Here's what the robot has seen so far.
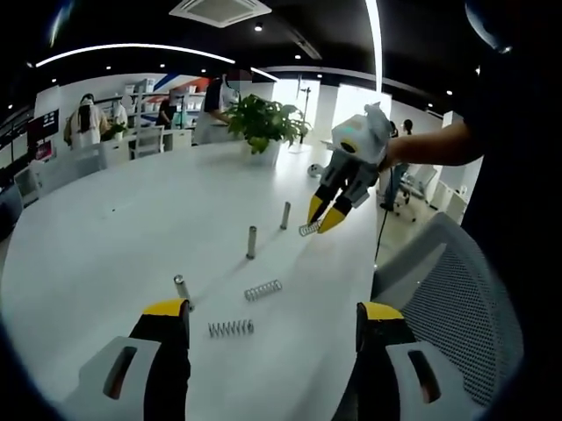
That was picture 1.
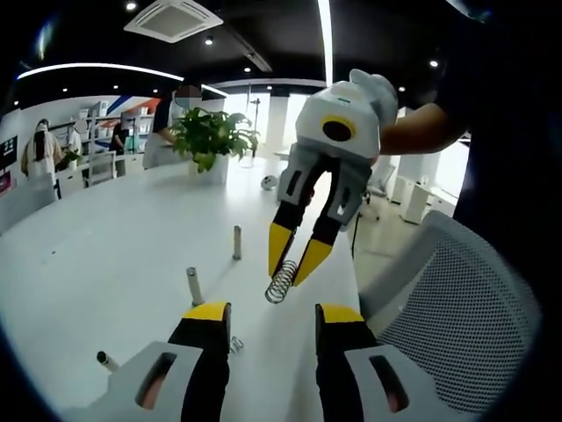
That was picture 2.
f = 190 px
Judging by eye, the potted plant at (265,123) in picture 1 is 69 cm from the camera.
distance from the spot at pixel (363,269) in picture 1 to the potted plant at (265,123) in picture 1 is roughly 66 cm
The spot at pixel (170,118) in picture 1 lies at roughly 275 cm from the camera.
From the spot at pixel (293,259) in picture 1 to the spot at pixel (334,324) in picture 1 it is 13 cm.
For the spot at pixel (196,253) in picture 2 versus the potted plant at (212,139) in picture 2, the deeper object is the potted plant at (212,139) in picture 2.
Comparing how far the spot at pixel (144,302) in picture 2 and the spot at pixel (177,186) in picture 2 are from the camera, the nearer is the spot at pixel (144,302) in picture 2.
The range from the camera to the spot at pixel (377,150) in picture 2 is 13 cm.
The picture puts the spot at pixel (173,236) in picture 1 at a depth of 31 cm.
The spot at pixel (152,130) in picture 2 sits 107 cm from the camera.
